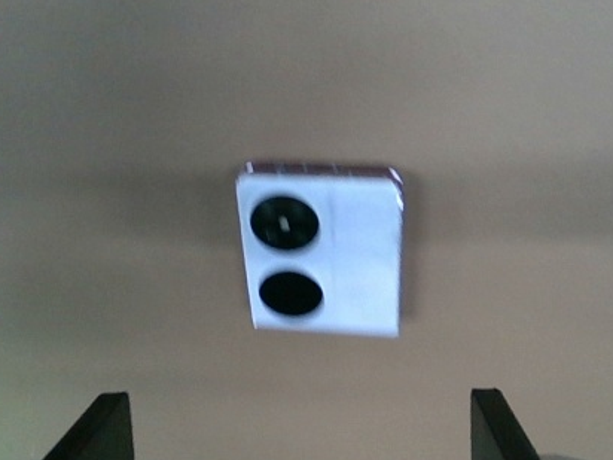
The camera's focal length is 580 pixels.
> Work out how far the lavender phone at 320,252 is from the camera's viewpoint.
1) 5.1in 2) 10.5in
2) 10.5in
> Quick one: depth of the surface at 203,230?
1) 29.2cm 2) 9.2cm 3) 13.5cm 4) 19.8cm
1) 29.2cm
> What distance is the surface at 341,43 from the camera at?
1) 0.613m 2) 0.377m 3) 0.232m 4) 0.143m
3) 0.232m
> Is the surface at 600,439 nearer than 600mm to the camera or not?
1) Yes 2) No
1) Yes
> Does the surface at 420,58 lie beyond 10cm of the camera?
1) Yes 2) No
1) Yes
